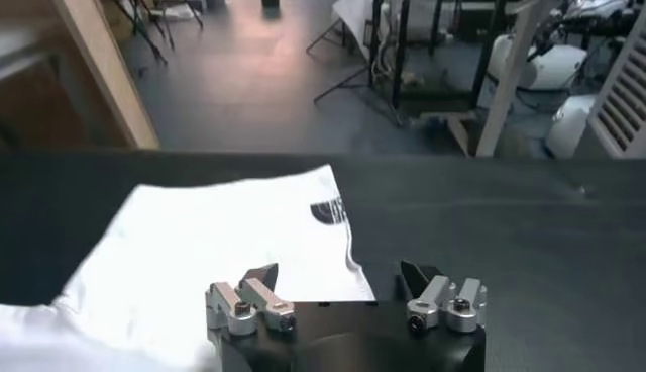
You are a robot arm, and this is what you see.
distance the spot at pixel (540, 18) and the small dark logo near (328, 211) 1336 millimetres
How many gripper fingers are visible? There are two gripper fingers visible.
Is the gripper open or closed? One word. Open
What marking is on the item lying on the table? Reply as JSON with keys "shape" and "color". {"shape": "partial semicircle", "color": "black"}
